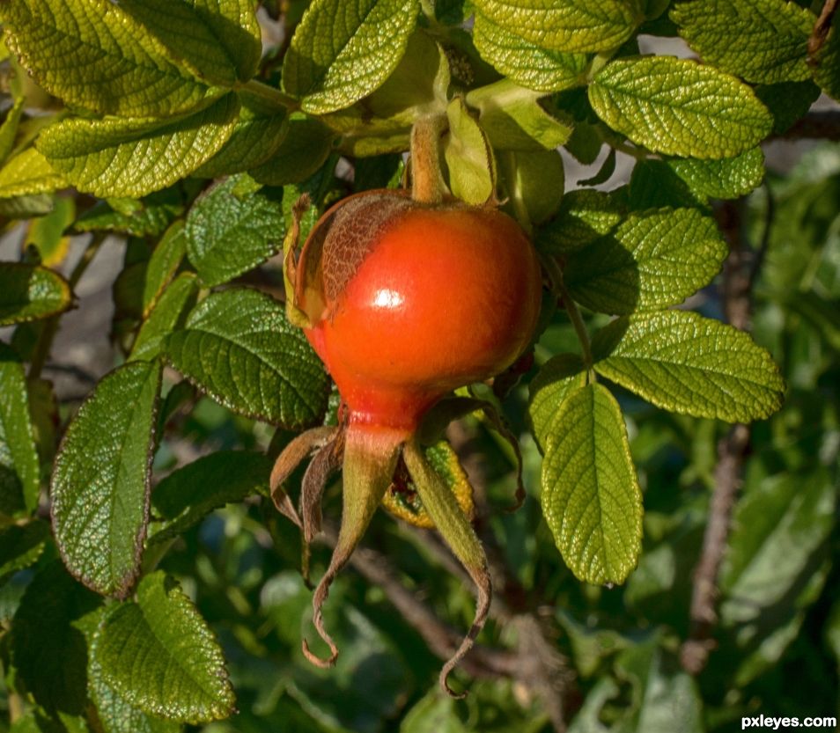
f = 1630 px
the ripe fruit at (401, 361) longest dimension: 0.054 m.
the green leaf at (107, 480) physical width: 0.012 m.
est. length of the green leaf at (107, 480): 0.028 m.
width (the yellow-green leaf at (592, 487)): 0.011 m.
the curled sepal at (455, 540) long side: 0.030 m.
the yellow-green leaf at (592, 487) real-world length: 0.023 m.
